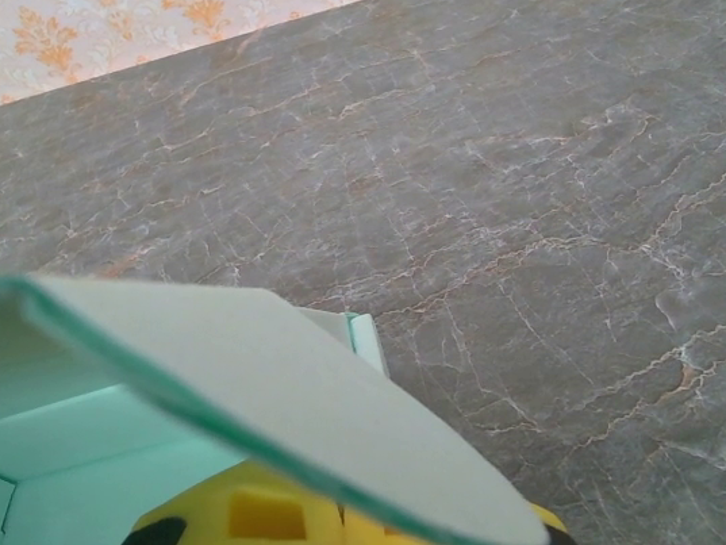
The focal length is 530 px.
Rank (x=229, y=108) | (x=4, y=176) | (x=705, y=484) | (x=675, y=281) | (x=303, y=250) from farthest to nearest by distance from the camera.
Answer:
(x=4, y=176) → (x=229, y=108) → (x=303, y=250) → (x=675, y=281) → (x=705, y=484)

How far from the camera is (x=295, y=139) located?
0.991 feet

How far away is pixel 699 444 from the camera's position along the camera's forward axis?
0.149 metres

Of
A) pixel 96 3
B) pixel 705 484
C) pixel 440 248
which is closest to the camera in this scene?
pixel 705 484

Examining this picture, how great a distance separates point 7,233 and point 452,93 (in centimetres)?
28.1

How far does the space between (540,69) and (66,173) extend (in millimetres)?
306

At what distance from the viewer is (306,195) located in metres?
0.267

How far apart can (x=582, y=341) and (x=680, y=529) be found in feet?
0.195

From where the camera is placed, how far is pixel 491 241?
0.216 m

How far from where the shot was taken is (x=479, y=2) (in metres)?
0.354

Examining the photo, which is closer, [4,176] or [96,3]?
[4,176]

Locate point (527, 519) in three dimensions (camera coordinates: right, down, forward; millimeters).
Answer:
(20, 30, 64)

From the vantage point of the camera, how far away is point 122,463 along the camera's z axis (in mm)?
191

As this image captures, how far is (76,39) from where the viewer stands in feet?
1.425

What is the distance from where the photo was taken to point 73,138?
0.381m

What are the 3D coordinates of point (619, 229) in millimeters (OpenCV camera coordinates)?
(98, -17, 203)

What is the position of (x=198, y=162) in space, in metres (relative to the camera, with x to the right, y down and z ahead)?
(-0.099, -0.066, 0.313)

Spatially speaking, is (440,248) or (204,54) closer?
(440,248)

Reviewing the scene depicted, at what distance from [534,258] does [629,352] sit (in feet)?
0.162

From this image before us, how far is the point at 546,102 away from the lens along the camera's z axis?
26.5 centimetres

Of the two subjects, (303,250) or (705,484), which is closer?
(705,484)

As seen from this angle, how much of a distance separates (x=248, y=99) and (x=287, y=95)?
0.099ft

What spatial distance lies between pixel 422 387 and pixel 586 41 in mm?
225
